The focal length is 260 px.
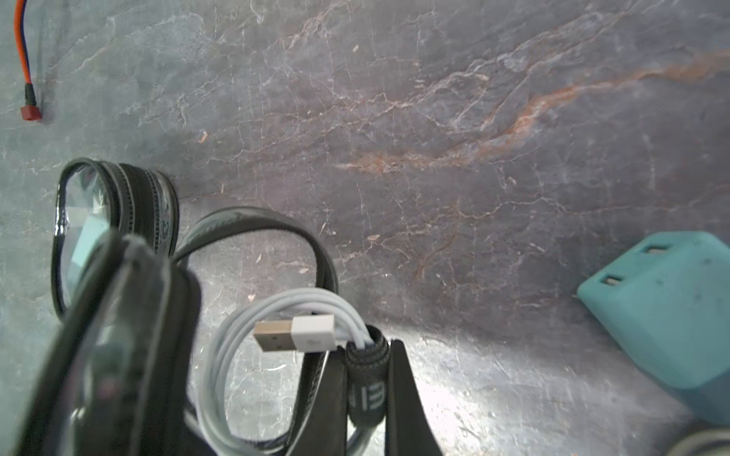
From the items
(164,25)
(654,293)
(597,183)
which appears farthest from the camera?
(164,25)

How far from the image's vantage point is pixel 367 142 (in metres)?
0.147

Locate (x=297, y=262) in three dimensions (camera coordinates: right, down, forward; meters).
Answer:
(-0.038, 0.023, 0.157)

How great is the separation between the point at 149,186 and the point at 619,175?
0.266 metres

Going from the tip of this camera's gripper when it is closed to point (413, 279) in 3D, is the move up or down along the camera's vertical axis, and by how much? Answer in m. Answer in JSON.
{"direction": "up", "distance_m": 0.022}

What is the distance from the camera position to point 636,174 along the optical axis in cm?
11.0

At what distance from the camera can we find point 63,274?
0.582 ft

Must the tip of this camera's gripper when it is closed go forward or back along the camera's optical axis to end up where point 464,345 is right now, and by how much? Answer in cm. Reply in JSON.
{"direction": "forward", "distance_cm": 3.3}

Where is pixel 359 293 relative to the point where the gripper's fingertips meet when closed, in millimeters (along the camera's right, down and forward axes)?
(0, -13, 50)

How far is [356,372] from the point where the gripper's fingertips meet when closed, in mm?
17

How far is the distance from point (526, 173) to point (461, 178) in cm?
2.9

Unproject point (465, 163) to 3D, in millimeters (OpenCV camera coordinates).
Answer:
(55, -28, 131)

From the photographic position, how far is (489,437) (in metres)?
0.123

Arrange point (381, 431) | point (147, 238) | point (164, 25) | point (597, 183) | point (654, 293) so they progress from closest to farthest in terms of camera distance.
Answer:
point (654, 293), point (597, 183), point (381, 431), point (147, 238), point (164, 25)

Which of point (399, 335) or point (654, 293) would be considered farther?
point (399, 335)

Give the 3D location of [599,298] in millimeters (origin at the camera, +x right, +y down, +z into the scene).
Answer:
(93, 28, 98)

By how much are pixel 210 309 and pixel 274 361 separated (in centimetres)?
5.8

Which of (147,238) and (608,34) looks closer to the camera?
(608,34)

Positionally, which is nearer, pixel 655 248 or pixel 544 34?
pixel 655 248

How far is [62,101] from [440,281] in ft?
1.185

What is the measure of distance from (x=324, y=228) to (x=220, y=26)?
15.8cm

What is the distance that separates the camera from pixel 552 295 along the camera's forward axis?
0.386 feet

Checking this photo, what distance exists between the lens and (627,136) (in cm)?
11.1

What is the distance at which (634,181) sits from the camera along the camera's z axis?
110 mm

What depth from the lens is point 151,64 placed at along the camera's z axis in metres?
0.202

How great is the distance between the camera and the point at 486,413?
0.406 ft

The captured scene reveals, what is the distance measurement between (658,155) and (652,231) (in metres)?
0.030
